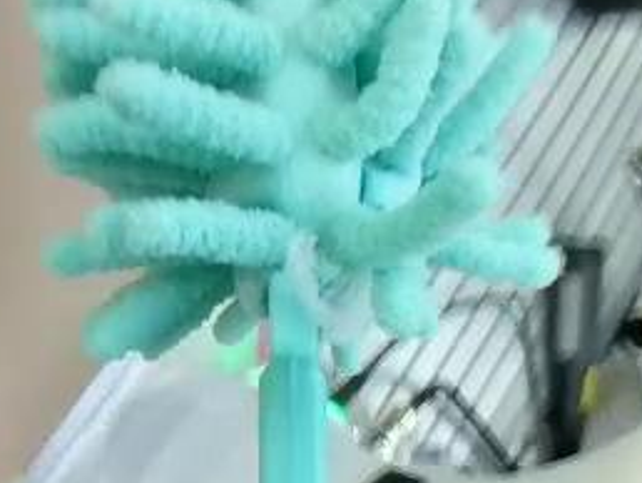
Relative to the camera, the spot at x=538, y=431 sits at a depth of 806 mm.
With the spot at x=424, y=80 set to zero depth, the spot at x=13, y=113 sits at 219 mm.
The estimated depth of the spot at x=581, y=217 from the camera is 838 mm.
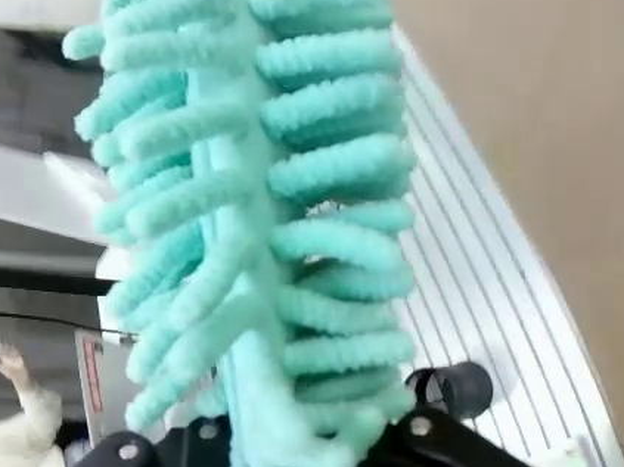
Relative to the camera, the spot at x=316, y=184 sits at a depth of 98 mm.
With the spot at x=281, y=21 set to zero depth, the spot at x=584, y=204 sits at 341 mm.
The estimated depth of the spot at x=250, y=204 from the camera is 96 mm.
